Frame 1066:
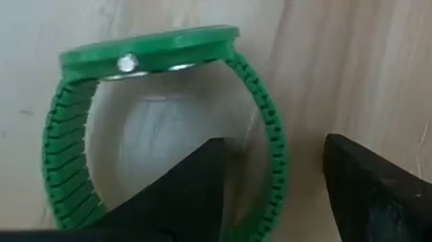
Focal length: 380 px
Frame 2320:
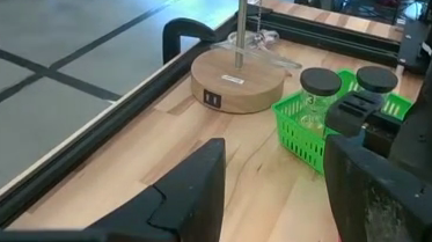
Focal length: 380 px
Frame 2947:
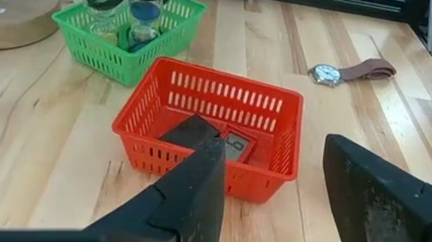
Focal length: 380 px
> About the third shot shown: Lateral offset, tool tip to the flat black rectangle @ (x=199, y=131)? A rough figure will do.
left: 5 cm
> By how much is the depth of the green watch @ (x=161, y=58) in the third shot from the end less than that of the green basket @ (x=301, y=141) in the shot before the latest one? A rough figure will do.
35 cm
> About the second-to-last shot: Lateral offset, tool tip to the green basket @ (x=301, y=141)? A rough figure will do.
right: 5 cm
